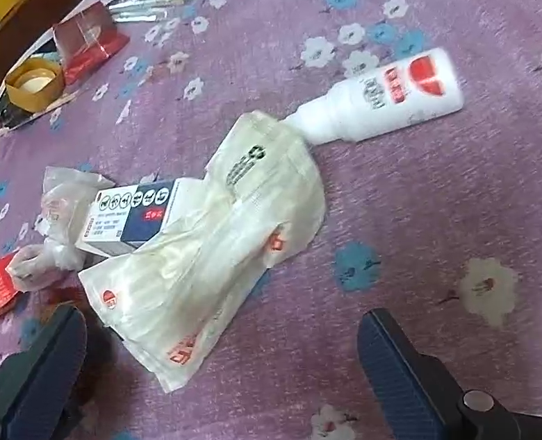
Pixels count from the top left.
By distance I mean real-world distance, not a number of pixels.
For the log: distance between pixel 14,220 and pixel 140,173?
19.3 cm
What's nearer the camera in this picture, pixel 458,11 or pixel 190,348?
pixel 190,348
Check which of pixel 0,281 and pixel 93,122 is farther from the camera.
pixel 93,122
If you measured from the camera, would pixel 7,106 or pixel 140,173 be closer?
pixel 140,173
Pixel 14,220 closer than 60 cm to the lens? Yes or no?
yes
